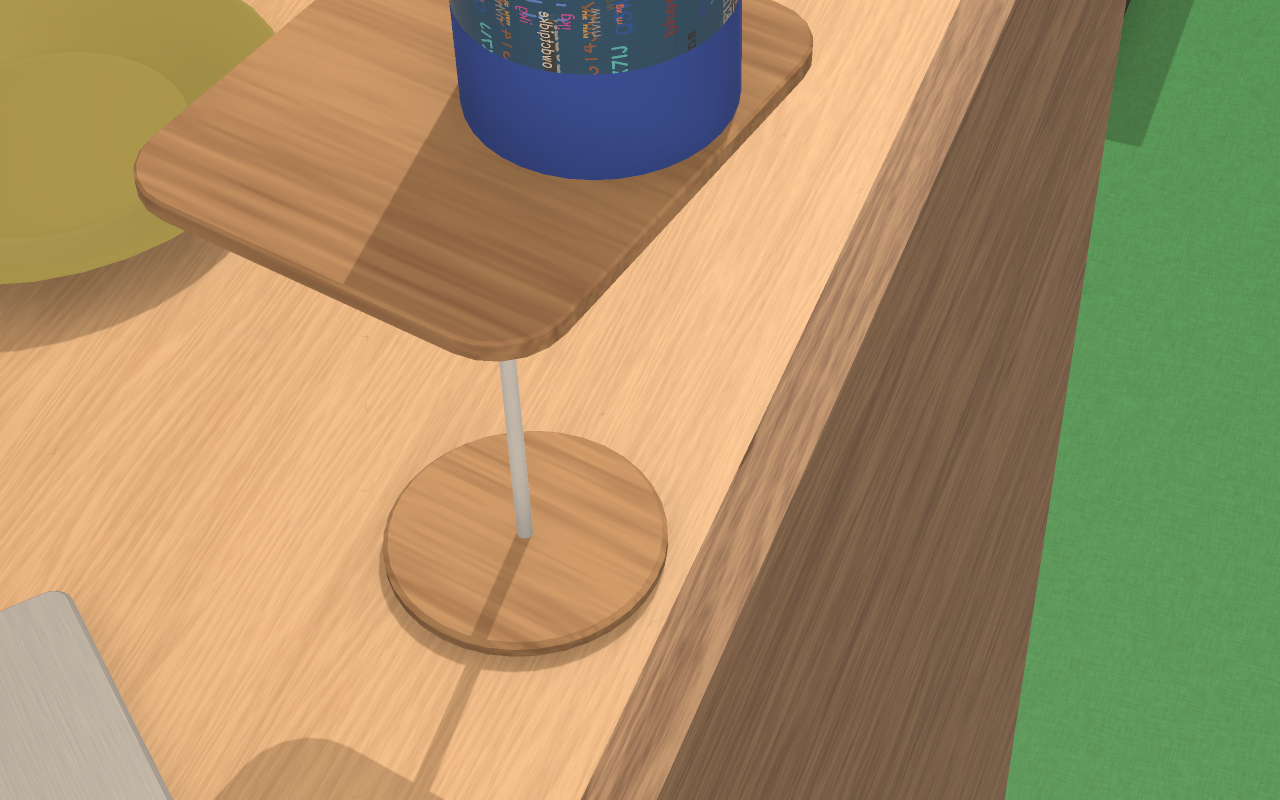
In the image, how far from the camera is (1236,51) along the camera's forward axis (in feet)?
8.20

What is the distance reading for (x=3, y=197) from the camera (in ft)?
3.34

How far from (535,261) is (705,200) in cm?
35.1

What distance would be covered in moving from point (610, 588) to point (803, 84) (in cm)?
31.3

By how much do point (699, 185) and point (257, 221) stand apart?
13.2 cm

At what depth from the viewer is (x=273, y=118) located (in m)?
0.71

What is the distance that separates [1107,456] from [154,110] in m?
1.24

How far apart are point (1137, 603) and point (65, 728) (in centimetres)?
133.5

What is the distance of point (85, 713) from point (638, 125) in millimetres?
306

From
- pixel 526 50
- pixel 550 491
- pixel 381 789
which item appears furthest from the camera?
pixel 550 491

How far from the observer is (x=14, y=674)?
826 millimetres

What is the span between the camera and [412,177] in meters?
0.69

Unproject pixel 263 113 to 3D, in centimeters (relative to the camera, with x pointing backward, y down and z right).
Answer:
(-71.6, -8.9, -11.7)

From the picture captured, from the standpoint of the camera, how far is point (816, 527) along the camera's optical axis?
0.77 m

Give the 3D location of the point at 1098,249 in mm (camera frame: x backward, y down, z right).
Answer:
(-2291, -150, 456)

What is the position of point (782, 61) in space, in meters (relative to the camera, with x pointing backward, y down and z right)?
(-0.726, -0.107, 0.045)

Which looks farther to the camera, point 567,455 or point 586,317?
point 586,317

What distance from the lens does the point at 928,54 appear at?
1.07m

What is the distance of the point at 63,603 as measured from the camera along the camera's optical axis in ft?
2.78

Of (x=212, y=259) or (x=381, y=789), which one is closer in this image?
(x=381, y=789)

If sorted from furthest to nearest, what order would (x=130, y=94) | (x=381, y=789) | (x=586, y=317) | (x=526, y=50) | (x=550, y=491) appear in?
(x=130, y=94) > (x=586, y=317) > (x=550, y=491) > (x=381, y=789) > (x=526, y=50)

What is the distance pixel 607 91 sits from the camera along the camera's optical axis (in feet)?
2.18
